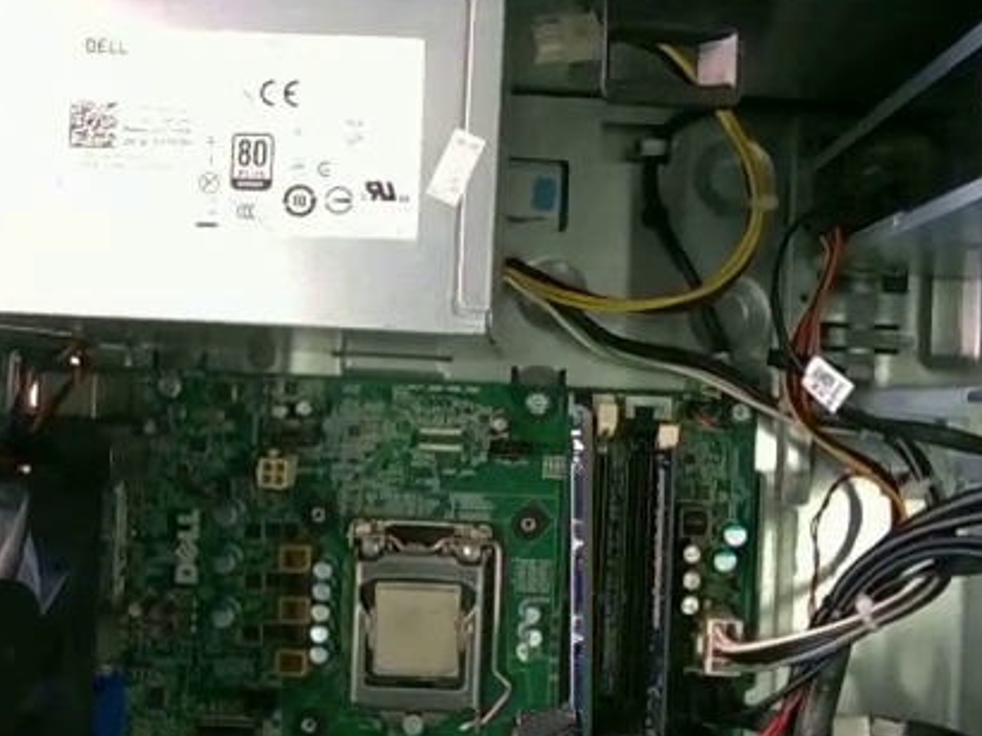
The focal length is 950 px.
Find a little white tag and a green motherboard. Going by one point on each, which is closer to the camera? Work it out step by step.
Little white tag: pixel (457, 168), depth ~ 19.9 cm
Green motherboard: pixel (244, 510), depth ~ 33.6 cm
Depths: 19.9 < 33.6
Closer: little white tag
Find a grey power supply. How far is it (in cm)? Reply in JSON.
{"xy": [5, 247], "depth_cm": 19.8}
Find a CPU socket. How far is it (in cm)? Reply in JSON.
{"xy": [416, 641], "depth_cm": 33.0}
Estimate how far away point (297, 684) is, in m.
0.335
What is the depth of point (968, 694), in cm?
35.5
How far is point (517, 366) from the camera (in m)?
0.348
